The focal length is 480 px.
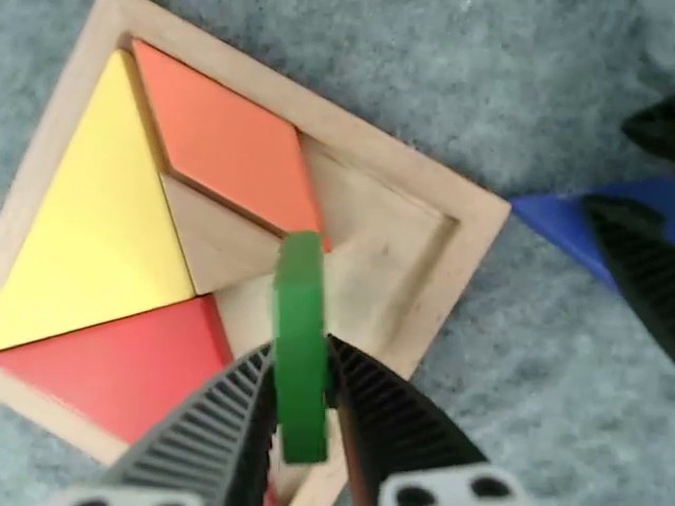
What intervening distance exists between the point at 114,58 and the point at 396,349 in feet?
0.336

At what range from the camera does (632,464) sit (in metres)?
0.137

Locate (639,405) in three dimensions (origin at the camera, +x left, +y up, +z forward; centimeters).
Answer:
(-8.5, -4.3, 13.1)

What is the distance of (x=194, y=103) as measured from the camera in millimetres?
118

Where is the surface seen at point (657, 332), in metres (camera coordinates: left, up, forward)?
(-0.066, -0.017, 0.097)

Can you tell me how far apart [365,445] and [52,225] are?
4.00 inches

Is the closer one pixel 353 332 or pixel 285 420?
pixel 285 420

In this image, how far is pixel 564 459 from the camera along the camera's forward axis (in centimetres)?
13.8

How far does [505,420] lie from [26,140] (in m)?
0.149

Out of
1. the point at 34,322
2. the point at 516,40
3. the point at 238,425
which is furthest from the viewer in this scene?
the point at 34,322

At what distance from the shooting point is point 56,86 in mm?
120

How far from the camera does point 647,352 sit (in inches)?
4.95

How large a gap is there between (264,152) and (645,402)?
122 millimetres

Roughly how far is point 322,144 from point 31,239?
83 mm

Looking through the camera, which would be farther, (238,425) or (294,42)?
(294,42)

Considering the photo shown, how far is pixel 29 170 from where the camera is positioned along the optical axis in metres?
0.126

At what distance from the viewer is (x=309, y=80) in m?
0.118

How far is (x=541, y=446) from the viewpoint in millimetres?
137

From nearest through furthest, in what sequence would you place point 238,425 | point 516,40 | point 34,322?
point 238,425 < point 516,40 < point 34,322

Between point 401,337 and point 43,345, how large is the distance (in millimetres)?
102

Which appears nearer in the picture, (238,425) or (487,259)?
(238,425)

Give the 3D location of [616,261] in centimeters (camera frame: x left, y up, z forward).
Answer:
(-6.3, -0.3, 10.5)

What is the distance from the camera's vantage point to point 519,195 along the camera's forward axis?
0.123 meters
